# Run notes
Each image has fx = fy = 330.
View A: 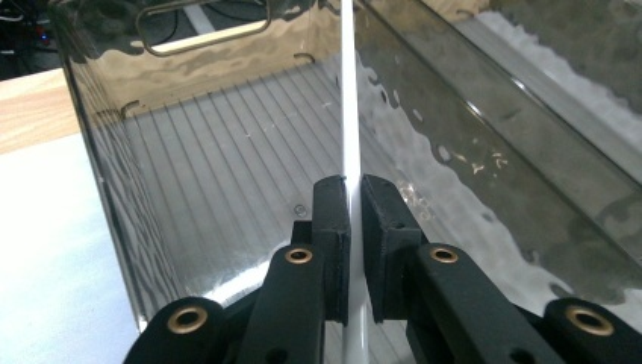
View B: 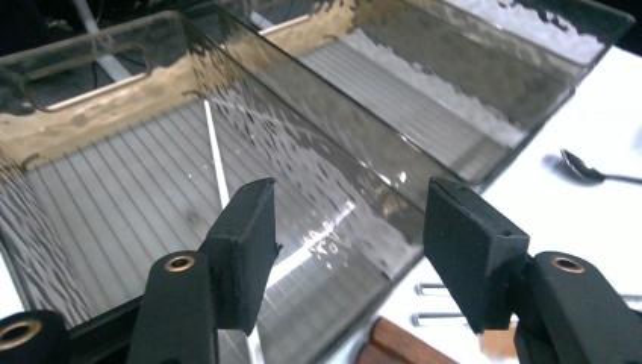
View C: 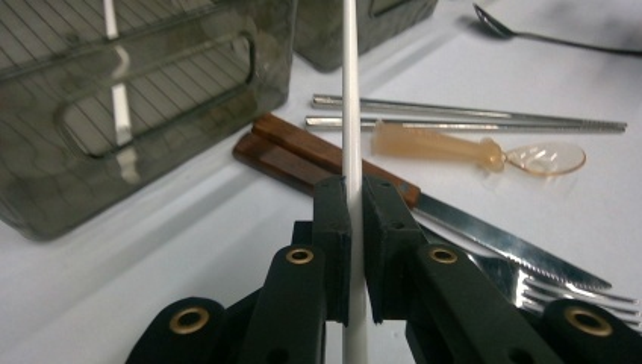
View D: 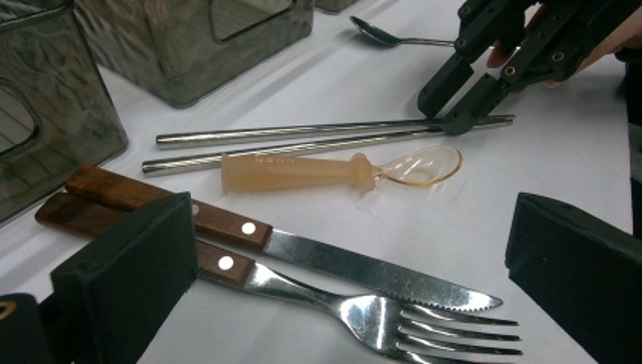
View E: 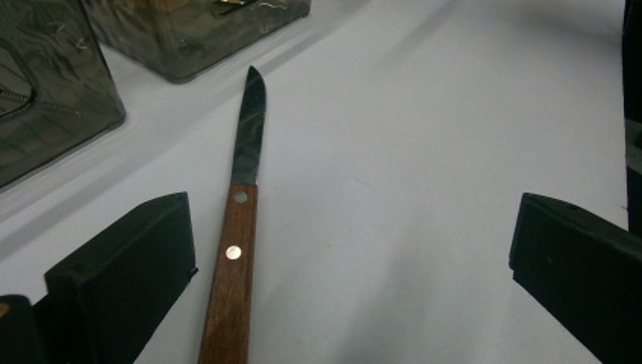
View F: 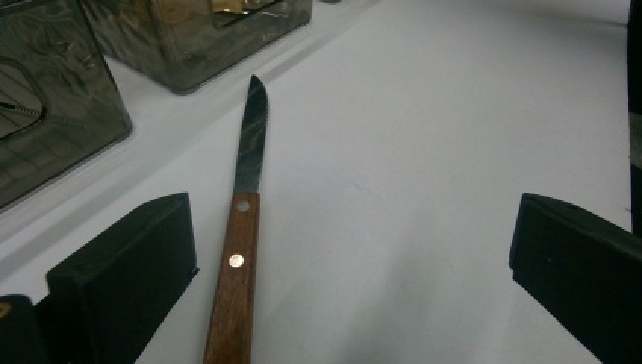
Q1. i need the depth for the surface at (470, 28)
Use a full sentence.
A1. The surface at (470, 28) appears at a camera distance of 31.3 cm.

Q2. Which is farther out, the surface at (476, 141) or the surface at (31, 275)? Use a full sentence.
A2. Between the surface at (476, 141) and the surface at (31, 275), the object deeper in the scene is the surface at (476, 141).

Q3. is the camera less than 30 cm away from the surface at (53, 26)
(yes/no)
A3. Yes.

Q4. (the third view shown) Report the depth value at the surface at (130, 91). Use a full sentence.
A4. The estimated depth of the surface at (130, 91) from the camera is 12.1 cm.

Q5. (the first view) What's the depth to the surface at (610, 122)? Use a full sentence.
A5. From the lens, the surface at (610, 122) is about 26.2 cm away.

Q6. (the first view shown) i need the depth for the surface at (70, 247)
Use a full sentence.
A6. The range from the camera to the surface at (70, 247) is 17.2 cm.

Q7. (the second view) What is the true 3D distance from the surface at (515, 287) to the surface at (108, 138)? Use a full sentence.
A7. The actual distance between the surface at (515, 287) and the surface at (108, 138) is close to 29.9 cm.

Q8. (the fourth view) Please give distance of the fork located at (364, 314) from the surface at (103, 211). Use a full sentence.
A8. distance from the fork located at (364, 314) to the surface at (103, 211) is roughly 12.1 cm

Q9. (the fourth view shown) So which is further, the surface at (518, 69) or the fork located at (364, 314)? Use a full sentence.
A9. Between the surface at (518, 69) and the fork located at (364, 314), the one lying at greater depth is the surface at (518, 69).

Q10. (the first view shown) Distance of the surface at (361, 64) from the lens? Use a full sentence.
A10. Measured from the camera, the surface at (361, 64) is 21.2 cm away.

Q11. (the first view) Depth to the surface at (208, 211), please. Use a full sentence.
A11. The z-distance from the camera to the surface at (208, 211) is 18.8 cm.

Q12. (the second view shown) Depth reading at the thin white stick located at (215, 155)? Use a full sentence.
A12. The thin white stick located at (215, 155) appears at a camera distance of 26.3 cm.

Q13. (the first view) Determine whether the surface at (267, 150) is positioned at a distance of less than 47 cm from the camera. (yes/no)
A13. Yes.

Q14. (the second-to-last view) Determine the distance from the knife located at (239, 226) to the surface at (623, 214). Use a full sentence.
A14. As the crow flies, the knife located at (239, 226) to the surface at (623, 214) is 20.4 cm.

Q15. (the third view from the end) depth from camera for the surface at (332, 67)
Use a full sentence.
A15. Looking through the camera, the surface at (332, 67) is about 25.7 cm away.

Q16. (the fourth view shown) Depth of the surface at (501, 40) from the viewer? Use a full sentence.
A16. The surface at (501, 40) lies at roughly 21.6 cm from the camera.

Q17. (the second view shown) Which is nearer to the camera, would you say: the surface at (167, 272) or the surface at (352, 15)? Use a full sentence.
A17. Looking at the surface at (167, 272) and the surface at (352, 15), the camera sits closer to the surface at (167, 272).

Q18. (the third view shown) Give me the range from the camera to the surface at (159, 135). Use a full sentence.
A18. The surface at (159, 135) sits 14.6 cm from the camera.

